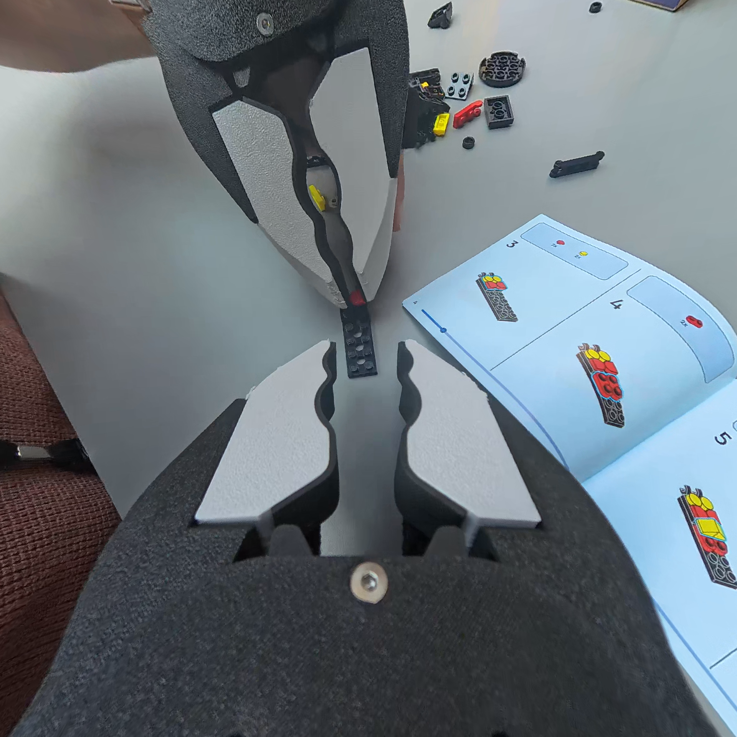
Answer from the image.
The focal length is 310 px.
Estimate the camera's range to the plate at [359, 347]. Answer: 17.2 centimeters
What margin of depth does the surface at [560, 252] have over the surface at [340, 24]? Answer: 6.2 centimeters
Estimate the camera's range to the surface at [458, 270]. Answer: 18.0 centimeters
How far is the surface at [534, 369] from me, looking through this camera? Answer: 13.8 centimeters
distance camera the surface at [263, 140] Answer: 12.4 centimeters
Is the surface at [195, 317] less than 29 centimeters out from the lens? Answer: yes
